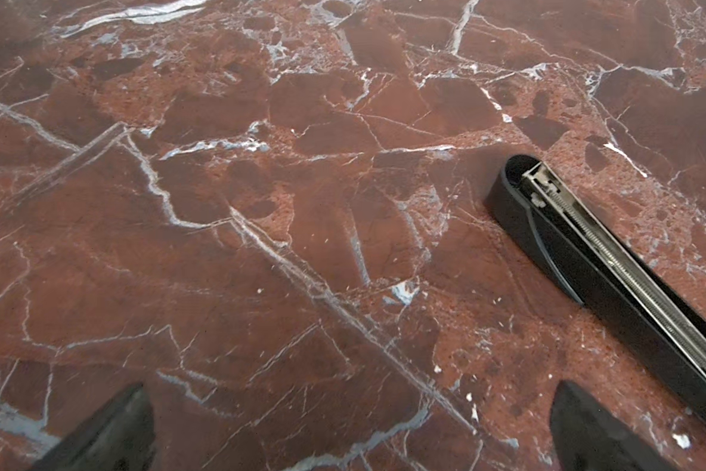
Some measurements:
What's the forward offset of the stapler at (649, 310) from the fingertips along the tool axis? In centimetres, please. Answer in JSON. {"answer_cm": 6.0}
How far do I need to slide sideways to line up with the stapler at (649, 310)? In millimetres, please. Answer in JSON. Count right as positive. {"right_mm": 122}
